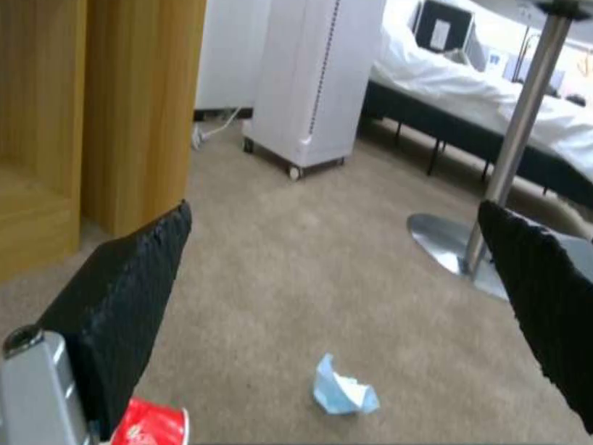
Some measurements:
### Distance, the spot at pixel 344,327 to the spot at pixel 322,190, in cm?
about 68.1 centimeters

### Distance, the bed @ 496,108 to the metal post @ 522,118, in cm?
about 105.0 centimeters

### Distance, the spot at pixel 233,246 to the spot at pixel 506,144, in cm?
about 90.9 centimeters

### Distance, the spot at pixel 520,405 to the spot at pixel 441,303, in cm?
about 27.5 centimeters

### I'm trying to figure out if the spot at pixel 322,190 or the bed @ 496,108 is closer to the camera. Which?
the spot at pixel 322,190

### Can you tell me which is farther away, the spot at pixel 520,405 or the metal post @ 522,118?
the metal post @ 522,118

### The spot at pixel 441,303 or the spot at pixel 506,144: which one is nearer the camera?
the spot at pixel 441,303

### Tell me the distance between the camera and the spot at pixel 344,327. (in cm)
about 74.0 centimeters

